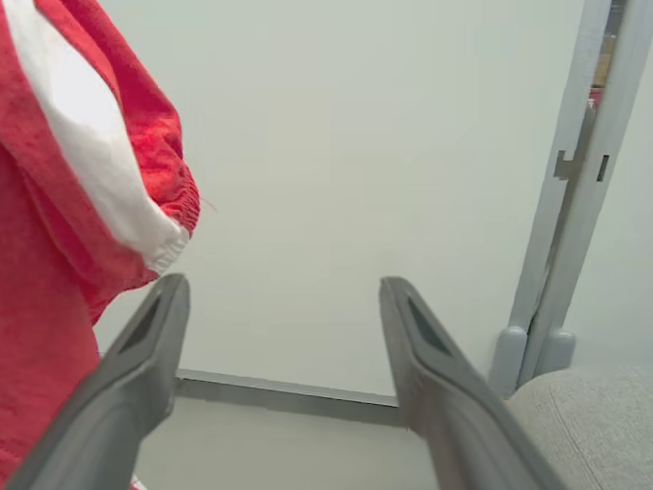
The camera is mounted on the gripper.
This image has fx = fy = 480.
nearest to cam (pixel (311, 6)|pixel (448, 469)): pixel (448, 469)
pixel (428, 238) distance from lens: 29.7 inches
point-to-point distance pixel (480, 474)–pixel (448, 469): 0.3 inches
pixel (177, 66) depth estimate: 27.0 inches
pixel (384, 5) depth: 25.3 inches
